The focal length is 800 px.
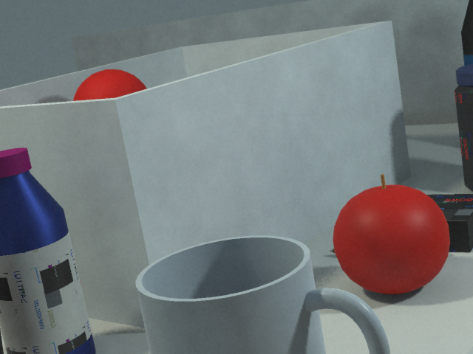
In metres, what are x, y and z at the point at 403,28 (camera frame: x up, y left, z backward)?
(0.213, -0.239, -1.142)

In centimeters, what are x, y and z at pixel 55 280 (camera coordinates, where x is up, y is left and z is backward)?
(-6.8, 11.8, -51.8)

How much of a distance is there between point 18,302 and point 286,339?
21.7 centimetres

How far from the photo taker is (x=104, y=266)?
59.3 centimetres

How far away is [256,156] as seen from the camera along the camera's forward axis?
65.4 cm

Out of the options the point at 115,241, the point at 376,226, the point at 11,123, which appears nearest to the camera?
the point at 376,226

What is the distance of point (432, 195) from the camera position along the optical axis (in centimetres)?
69.2

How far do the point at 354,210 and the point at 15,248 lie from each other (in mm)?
227

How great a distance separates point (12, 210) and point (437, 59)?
0.776m

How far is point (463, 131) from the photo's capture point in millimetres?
754

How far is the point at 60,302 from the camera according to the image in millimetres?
521

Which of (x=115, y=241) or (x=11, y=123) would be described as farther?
(x=11, y=123)

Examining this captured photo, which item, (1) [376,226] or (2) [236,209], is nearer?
(1) [376,226]

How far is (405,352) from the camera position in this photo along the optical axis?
1.572 ft

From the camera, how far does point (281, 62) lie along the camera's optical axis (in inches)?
26.81

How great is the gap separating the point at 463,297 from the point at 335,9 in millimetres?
732

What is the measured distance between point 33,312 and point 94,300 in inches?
3.94

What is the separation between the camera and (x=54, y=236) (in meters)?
0.517

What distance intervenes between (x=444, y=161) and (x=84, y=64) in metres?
0.834

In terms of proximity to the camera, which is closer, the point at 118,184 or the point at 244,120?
the point at 118,184

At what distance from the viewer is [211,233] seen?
0.612 m

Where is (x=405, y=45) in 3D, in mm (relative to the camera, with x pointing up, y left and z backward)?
(190, -243, -1148)

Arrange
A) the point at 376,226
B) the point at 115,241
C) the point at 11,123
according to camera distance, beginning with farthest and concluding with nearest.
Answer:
1. the point at 11,123
2. the point at 115,241
3. the point at 376,226
